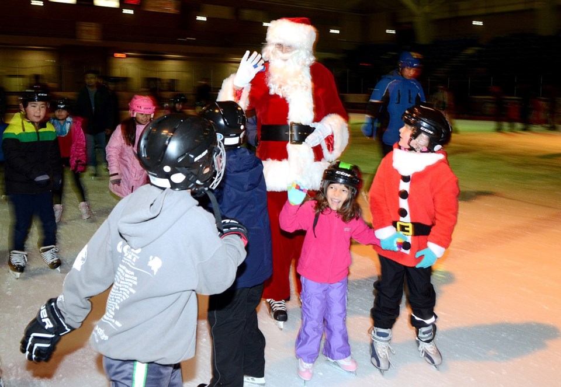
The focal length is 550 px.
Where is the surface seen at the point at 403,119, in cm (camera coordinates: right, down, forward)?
(65, -39, 289)

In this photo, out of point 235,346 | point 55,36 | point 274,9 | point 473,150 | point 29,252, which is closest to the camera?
point 235,346

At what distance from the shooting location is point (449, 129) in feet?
9.24

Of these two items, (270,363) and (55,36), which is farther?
(55,36)

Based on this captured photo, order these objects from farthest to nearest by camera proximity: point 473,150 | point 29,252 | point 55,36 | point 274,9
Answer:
point 274,9 > point 55,36 > point 473,150 > point 29,252

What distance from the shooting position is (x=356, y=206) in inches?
115

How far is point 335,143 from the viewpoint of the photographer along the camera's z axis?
3.63m

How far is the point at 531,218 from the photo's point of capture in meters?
6.03

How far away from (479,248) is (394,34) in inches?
1221

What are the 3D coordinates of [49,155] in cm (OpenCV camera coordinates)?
(-183, -30, 433)

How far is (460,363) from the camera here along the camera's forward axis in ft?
10.00

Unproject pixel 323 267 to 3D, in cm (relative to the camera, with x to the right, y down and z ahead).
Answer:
(23, 39, 291)

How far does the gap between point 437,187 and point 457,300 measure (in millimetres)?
1406

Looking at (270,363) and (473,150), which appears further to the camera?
(473,150)

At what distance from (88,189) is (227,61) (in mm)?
21407

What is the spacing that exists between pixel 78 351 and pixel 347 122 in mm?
2256

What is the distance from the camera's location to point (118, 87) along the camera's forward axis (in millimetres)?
21953

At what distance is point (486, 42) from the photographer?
28.2 metres

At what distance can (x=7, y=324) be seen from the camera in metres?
3.44

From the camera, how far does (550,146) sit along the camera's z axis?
40.4 feet

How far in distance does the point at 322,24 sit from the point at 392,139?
29478mm

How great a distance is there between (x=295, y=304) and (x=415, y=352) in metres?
0.97
